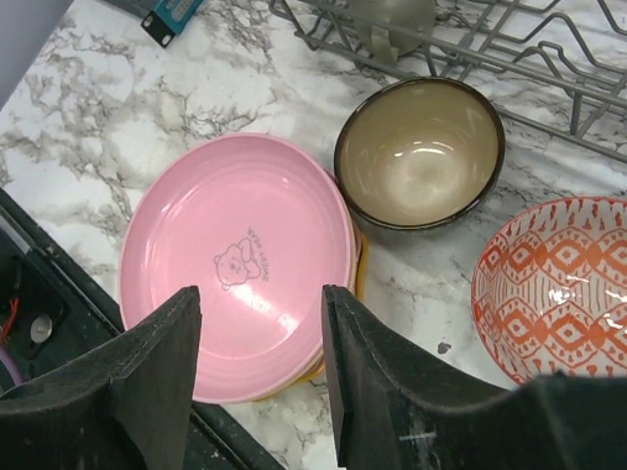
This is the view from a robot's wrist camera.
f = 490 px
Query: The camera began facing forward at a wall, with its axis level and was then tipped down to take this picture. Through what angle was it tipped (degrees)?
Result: 62
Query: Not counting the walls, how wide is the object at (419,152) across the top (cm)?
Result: 10.3
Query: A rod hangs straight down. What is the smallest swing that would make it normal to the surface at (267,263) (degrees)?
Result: 5
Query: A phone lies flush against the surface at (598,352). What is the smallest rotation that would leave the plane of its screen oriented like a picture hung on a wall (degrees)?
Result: 71
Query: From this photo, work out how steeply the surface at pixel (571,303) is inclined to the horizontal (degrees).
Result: 5
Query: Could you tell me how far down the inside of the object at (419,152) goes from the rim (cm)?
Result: 4.9
